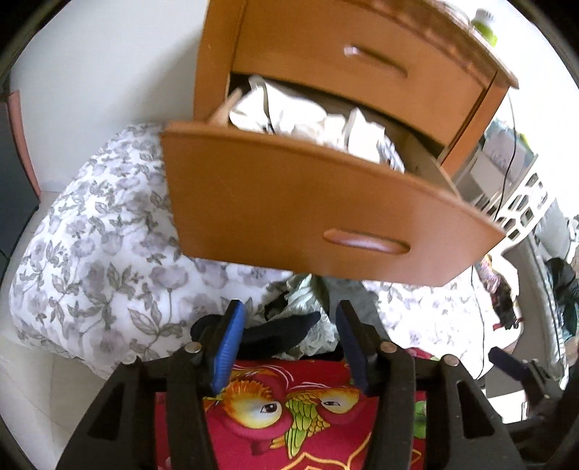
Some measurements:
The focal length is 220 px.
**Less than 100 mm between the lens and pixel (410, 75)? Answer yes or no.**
no

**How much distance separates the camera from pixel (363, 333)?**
approximately 86 mm

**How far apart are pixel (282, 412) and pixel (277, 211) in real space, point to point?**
approximately 155 mm

